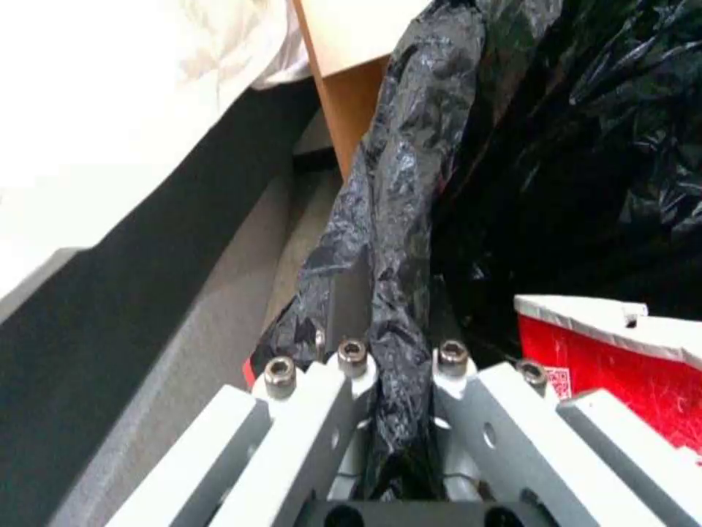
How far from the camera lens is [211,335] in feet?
1.53

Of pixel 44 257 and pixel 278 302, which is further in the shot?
pixel 278 302

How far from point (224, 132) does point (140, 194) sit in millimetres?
197

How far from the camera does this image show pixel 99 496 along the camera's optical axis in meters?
0.30

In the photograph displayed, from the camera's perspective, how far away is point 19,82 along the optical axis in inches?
9.30

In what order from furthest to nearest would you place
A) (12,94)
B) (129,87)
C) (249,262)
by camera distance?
(249,262) → (129,87) → (12,94)

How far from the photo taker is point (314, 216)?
2.881 feet

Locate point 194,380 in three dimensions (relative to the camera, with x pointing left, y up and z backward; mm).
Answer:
(192, -103, -428)

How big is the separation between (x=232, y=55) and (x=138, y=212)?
173mm

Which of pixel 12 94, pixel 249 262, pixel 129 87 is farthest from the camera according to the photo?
pixel 249 262

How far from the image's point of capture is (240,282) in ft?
1.84

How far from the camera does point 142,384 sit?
1.192 feet

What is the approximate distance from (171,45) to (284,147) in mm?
316

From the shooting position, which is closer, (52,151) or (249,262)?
(52,151)

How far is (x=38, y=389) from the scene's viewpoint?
0.891ft

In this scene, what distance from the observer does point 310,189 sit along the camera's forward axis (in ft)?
3.21

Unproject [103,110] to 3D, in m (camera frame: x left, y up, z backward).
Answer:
(0.203, 0.095, -0.286)

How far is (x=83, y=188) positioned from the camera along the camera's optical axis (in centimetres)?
26.8

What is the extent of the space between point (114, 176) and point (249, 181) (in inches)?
10.65

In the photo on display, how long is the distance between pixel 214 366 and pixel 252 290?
0.501 feet

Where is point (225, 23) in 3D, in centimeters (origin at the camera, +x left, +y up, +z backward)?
(14.4, 20.6, -39.9)

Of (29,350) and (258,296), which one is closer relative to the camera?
(29,350)

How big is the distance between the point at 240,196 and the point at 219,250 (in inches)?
3.01
